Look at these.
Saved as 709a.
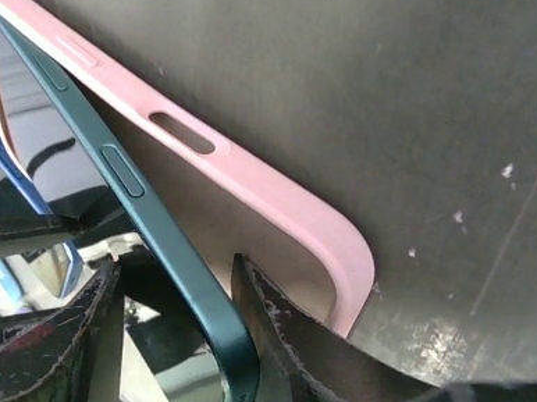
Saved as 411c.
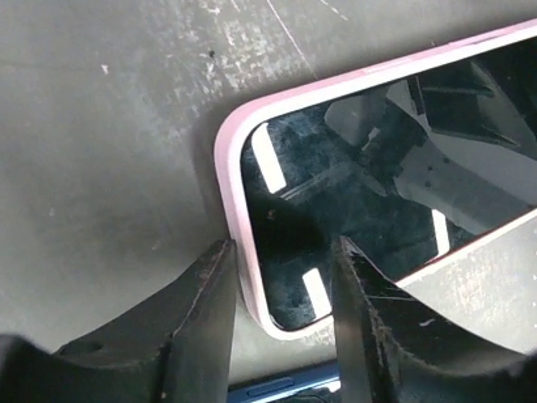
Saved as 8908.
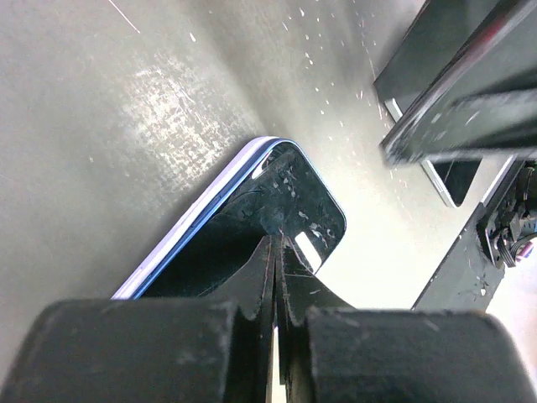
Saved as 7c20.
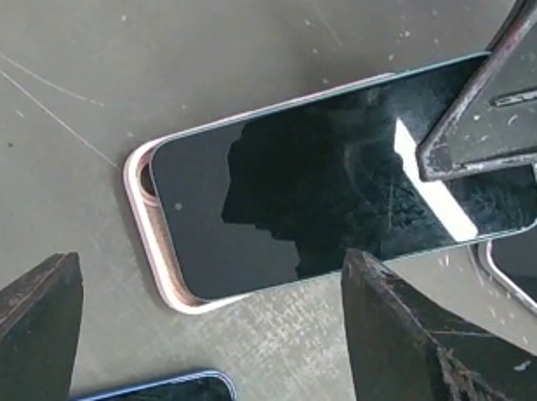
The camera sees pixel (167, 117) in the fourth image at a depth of thirty centimetres.
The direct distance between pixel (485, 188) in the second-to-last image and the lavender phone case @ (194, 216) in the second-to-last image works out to thirty-one centimetres.
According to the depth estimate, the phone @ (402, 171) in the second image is sixteen centimetres from the camera.
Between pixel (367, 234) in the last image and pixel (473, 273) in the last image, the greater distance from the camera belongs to pixel (473, 273) in the last image.
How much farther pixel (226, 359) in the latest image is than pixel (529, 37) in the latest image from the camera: five centimetres.
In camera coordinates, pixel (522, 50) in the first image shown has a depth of eight centimetres.
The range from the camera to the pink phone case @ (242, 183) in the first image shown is twelve centimetres.
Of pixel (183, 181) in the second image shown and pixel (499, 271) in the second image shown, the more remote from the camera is pixel (499, 271) in the second image shown.
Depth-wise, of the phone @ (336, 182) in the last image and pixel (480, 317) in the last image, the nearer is the phone @ (336, 182) in the last image.
